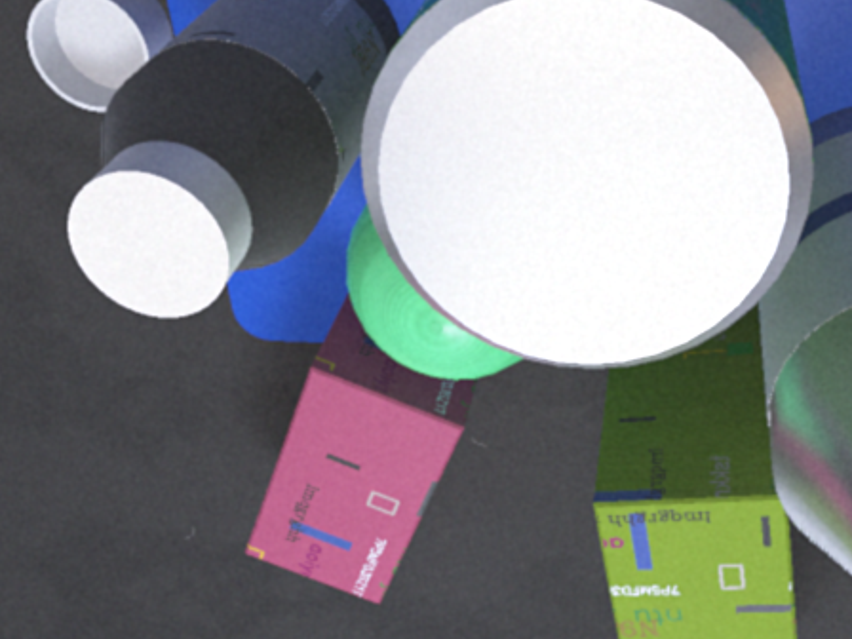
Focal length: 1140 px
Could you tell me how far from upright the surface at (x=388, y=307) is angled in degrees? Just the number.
64
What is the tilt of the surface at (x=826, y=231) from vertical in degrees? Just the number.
0
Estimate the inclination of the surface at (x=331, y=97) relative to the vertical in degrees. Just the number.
0
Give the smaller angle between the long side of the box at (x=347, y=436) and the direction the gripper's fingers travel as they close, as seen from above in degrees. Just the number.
70
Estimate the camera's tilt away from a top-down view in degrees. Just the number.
35
